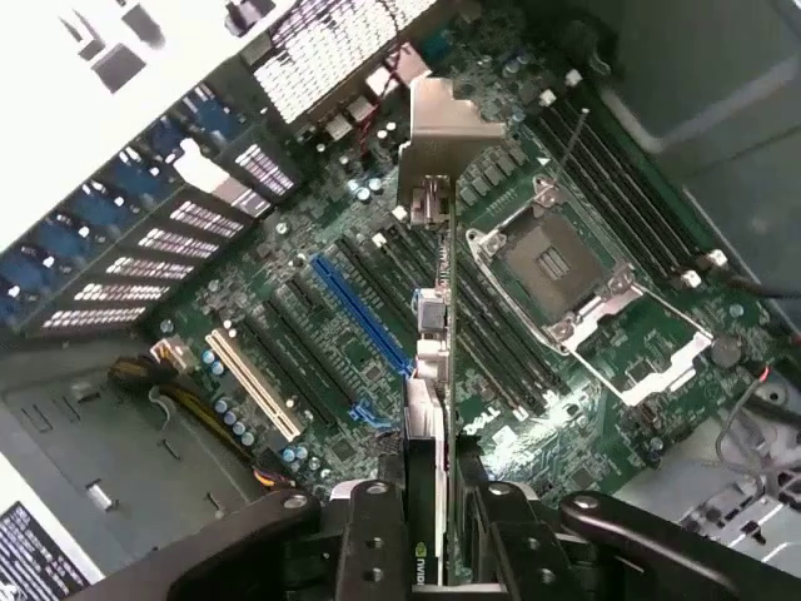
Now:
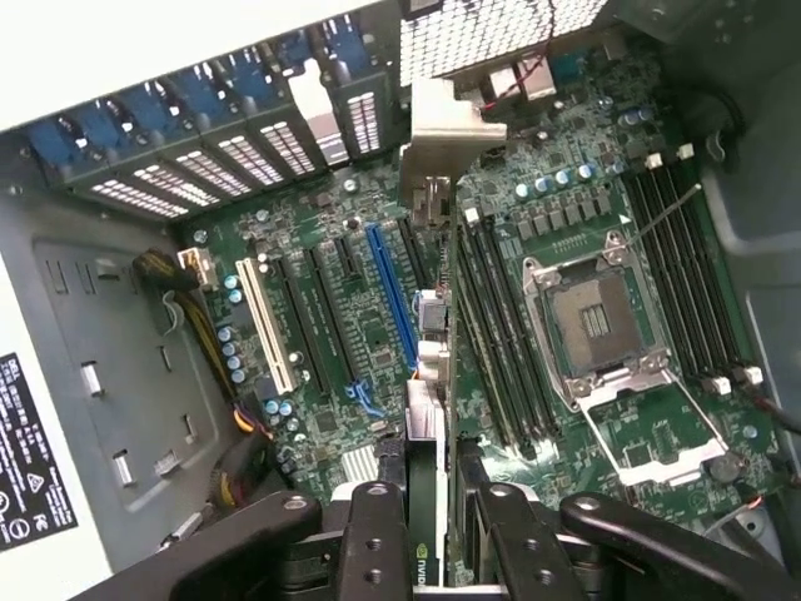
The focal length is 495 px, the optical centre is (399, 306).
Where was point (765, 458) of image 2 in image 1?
[760, 329]
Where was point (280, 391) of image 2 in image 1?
[290, 438]
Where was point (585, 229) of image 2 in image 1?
[511, 184]
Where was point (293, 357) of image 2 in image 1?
[290, 403]
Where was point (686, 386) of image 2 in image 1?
[660, 291]
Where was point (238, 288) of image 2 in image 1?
[217, 360]
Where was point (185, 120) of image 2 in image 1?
[97, 236]
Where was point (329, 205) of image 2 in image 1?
[271, 253]
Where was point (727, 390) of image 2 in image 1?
[697, 281]
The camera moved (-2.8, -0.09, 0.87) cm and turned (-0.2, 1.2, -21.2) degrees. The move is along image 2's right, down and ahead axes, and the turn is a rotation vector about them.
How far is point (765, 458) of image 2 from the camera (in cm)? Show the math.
Same point in image 1: (760, 329)
Lens distortion: small
With the camera's turn undone = (760, 329) rotated by (0.2, -1.2, 21.2) degrees = (713, 452)
Shift in x = 713 − 765 = -52 px
Pixels from centre = 713 − 399 = 314 px
Depth = (focal length × move right − pixels from centre × move ahead) ÷ shift = (495 × (-2.8) − 314 × 0.87) ÷ (-52) = (-1386 − 273.18) ÷ (-52) = -1659.18 ÷ (-52) = 31.9 cm
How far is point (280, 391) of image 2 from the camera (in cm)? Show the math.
Same point in image 1: (290, 438)
Lens distortion: small
With the camera's turn undone = (290, 438) rotated by (0.2, -1.2, 21.2) degrees = (239, 386)
Shift in x = 239 − 280 = -41 px
Pixels from centre = 239 − 399 = -160 px
Depth = (focal length × move right − pixels from centre × move ahead) ÷ shift = (495 × (-2.8) − (-160) × 0.87) ÷ (-41) = (-1386 − (-139.2)) ÷ (-41) = -1246.8 ÷ (-41) = 30.4 cm
